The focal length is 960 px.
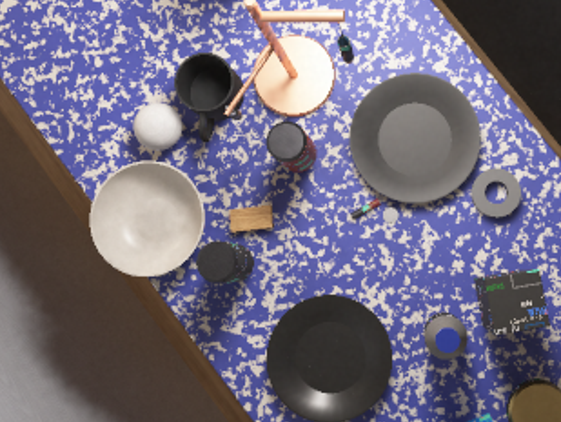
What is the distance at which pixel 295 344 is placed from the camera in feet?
4.411

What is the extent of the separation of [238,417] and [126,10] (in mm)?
1186

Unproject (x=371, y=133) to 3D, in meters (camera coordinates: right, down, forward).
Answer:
(0.128, -0.109, 1.346)

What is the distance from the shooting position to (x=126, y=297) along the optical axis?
2274 millimetres

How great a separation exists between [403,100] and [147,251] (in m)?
0.418

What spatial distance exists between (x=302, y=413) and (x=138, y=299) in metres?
1.098

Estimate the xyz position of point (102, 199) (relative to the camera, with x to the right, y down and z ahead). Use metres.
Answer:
(-0.244, -0.017, 1.360)

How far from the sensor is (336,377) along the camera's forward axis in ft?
4.381

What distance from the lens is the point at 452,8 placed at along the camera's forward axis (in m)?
2.249

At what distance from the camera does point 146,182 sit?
4.528 ft

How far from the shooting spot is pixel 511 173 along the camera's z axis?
51.37 inches

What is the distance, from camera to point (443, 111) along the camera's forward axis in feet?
4.384

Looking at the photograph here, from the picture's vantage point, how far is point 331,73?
1.354 meters

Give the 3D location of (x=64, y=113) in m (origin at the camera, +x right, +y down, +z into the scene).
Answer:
(-0.310, -0.141, 1.418)

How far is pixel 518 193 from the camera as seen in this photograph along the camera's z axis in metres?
1.302
